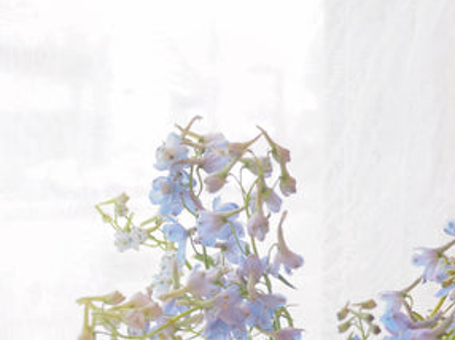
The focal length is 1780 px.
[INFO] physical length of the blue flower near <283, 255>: 3.8 cm
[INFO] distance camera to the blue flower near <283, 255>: 111.0 cm
